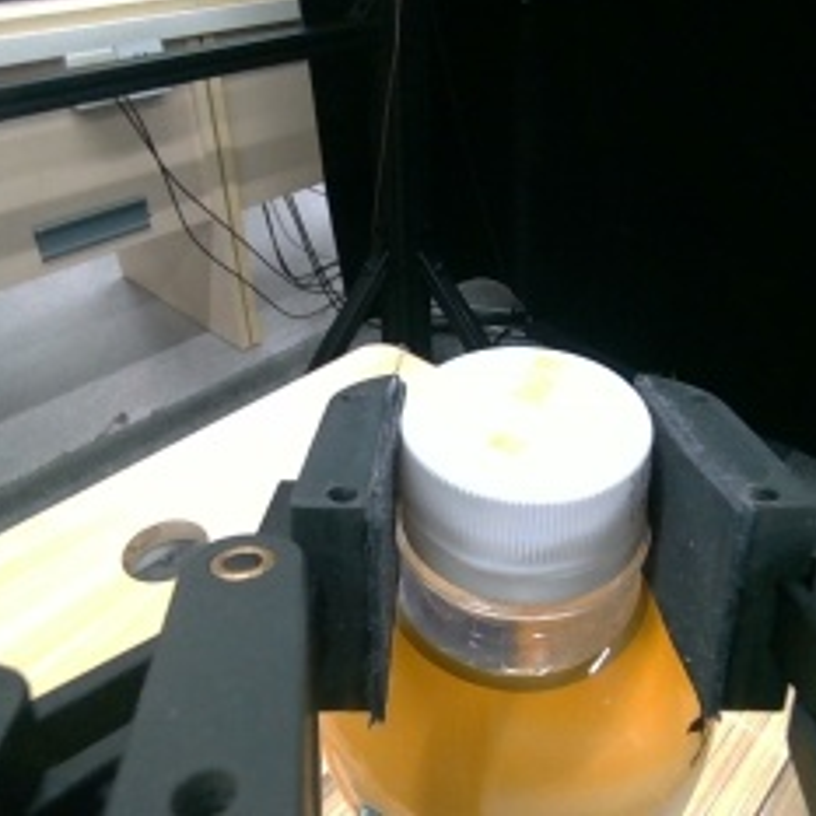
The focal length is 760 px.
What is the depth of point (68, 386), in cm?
164.0
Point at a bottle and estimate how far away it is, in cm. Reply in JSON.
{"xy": [544, 705], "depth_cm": 8.4}
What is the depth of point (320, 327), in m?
1.828
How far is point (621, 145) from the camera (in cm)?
128.6
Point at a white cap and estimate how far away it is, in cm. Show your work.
Location: (527, 432)
Opposite edges: (400, 474), (646, 474)
Apparent span = 646 - 400 = 246 px
Actual span ≈ 2.7 cm
Depth = focal length * actual span / apparent span = 760 * 2.7 / 246 = 8.3 cm
